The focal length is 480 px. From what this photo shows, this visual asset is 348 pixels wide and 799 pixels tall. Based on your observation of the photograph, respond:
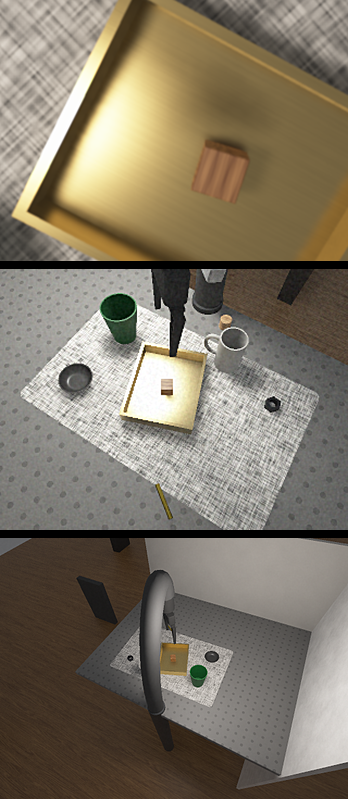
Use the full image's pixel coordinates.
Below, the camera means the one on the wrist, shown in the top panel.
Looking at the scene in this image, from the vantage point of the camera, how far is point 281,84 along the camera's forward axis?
12.59 inches

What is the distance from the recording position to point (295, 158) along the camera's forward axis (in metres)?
0.33

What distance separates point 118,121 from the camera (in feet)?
1.09

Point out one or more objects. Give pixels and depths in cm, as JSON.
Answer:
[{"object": "tray", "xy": [154, 149], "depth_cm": 33.3}, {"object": "block", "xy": [220, 171], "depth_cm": 30.1}]

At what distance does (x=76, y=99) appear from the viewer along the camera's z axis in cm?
29.9

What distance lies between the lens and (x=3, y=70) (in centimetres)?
33.7

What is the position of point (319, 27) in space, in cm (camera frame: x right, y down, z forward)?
(9.6, -6.8, 31.6)

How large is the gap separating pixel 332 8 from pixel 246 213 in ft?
0.49

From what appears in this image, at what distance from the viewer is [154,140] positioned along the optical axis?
1.089 feet

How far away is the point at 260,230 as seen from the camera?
334 mm

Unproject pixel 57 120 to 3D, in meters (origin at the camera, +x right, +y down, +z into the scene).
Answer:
(-0.082, -0.007, 0.339)

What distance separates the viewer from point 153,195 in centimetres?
33.7
